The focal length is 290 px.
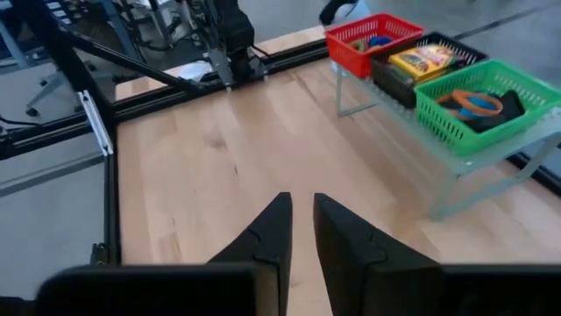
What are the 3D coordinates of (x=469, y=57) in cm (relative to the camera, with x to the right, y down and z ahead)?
(30.9, -16.1, 45.9)

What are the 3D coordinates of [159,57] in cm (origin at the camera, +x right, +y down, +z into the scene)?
(-109.0, -89.8, 256.8)

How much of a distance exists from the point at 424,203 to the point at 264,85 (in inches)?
19.16

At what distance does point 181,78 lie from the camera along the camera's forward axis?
728 millimetres

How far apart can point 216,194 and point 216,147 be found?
125mm

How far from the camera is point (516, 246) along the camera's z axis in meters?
0.430

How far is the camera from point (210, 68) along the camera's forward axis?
2.662 ft

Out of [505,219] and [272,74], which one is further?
[272,74]

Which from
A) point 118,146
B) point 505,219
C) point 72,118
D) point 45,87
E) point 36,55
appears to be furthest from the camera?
point 45,87

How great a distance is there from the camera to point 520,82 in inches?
15.52

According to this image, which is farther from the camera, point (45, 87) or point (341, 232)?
point (45, 87)

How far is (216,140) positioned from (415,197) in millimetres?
421

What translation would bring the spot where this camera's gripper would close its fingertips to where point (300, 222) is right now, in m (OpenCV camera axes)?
(0.025, 0.095, 0.383)

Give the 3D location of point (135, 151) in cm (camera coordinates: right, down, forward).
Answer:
(-32.9, -1.2, 64.9)

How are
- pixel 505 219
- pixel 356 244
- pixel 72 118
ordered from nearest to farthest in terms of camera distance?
pixel 356 244
pixel 505 219
pixel 72 118

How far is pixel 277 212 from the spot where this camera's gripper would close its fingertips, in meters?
0.027

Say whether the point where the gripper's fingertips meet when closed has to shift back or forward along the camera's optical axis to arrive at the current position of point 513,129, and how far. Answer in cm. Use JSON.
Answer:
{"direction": "forward", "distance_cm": 26.6}

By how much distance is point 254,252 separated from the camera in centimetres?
6.2

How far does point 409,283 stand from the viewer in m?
0.046

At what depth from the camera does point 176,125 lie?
2.272ft

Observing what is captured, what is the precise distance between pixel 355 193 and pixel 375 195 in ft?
0.116

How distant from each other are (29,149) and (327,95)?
0.736 metres

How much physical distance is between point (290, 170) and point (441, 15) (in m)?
2.799

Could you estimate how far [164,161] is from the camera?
24.34 inches

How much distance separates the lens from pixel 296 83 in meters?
0.759

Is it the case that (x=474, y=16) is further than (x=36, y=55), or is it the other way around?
(x=474, y=16)

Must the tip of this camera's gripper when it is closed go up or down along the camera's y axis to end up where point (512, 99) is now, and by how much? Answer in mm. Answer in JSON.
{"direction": "up", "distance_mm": 98}
